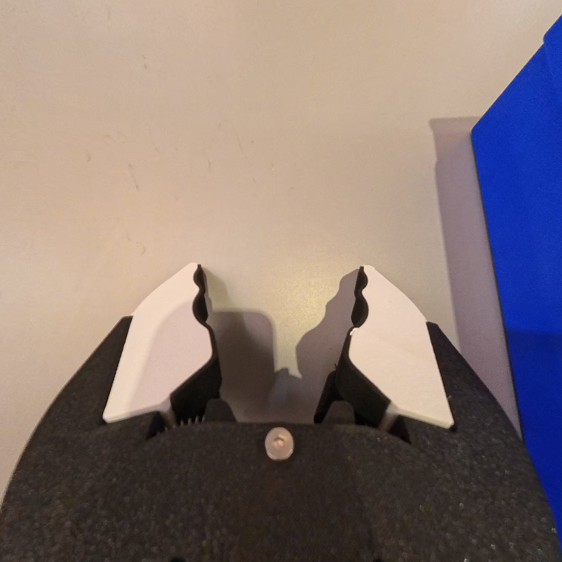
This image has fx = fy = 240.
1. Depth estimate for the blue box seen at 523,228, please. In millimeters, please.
around 121 mm
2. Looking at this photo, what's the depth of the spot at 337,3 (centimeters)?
around 17.7 cm
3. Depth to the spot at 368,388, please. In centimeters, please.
around 6.4 cm
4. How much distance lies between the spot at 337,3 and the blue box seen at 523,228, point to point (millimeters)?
around 206 mm
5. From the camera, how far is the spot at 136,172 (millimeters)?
around 153 mm
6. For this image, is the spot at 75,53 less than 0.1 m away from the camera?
no
